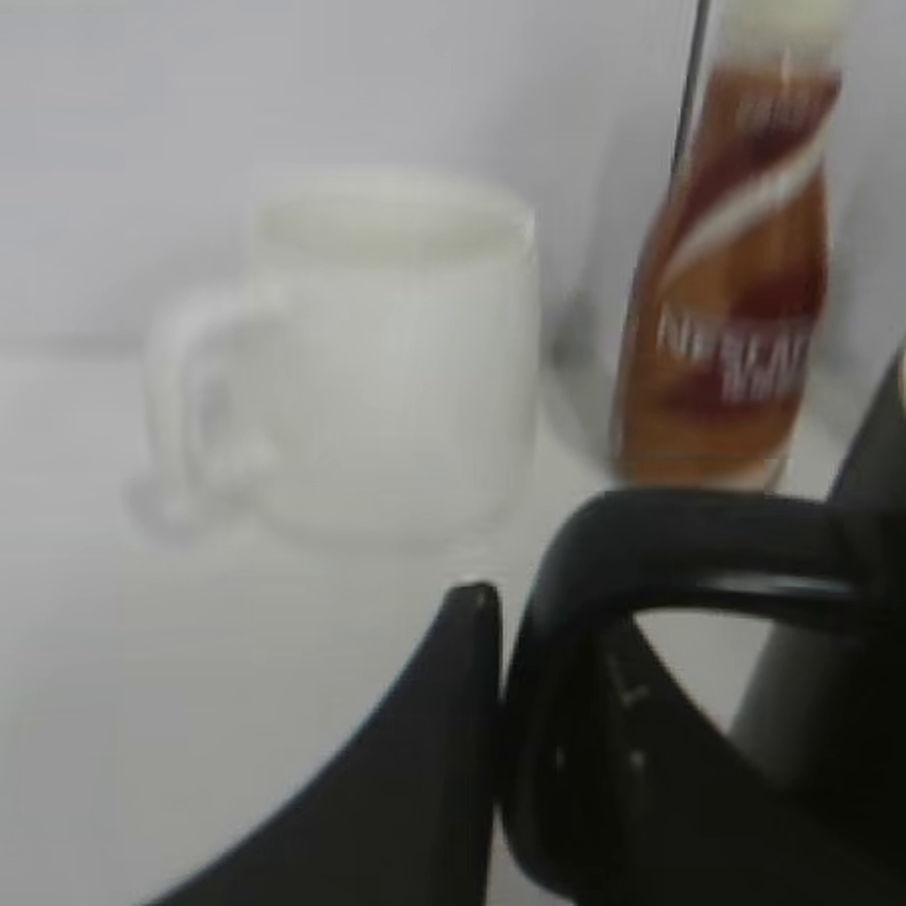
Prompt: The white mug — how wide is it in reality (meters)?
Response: 0.105

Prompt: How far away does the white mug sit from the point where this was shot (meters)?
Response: 0.241

